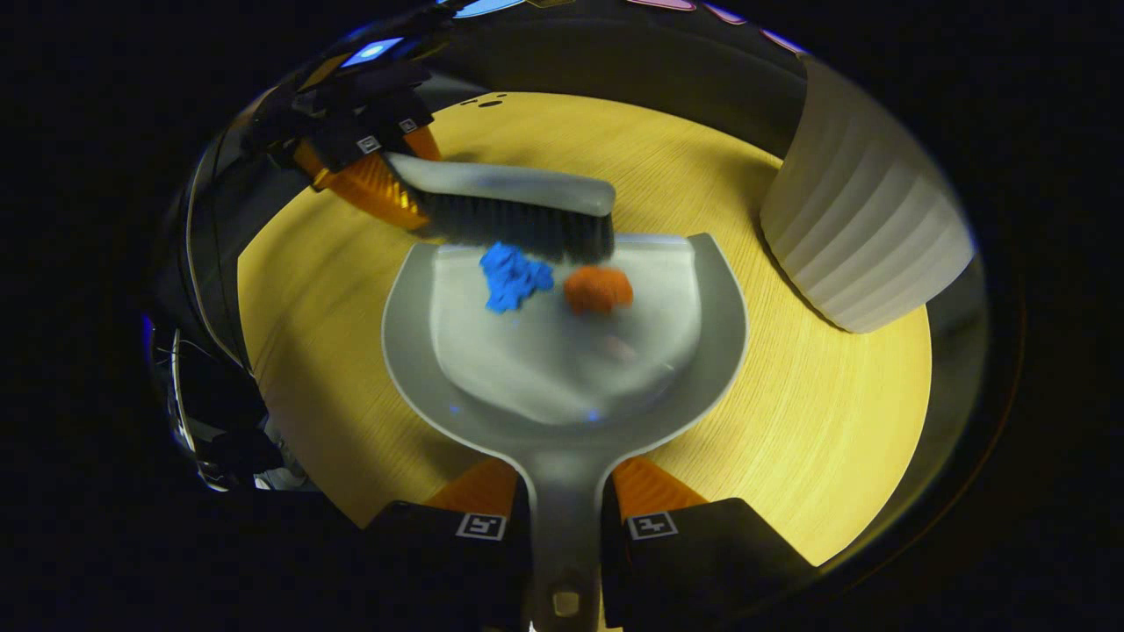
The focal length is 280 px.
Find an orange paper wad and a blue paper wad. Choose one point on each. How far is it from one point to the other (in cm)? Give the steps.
Orange paper wad: pixel (598, 290), depth ≈ 15.8 cm
Blue paper wad: pixel (513, 276), depth ≈ 16.9 cm
Gap in the image plane ≈ 5.2 cm
Depth gap = 16.9 − 15.8 = 1.1 cm
Distance = √(gap in the image plane² + depth gap²) = √(5.2² + 1.1²) = 5.3 cm
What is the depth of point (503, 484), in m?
0.09
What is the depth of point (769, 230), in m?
0.17
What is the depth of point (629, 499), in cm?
7.9
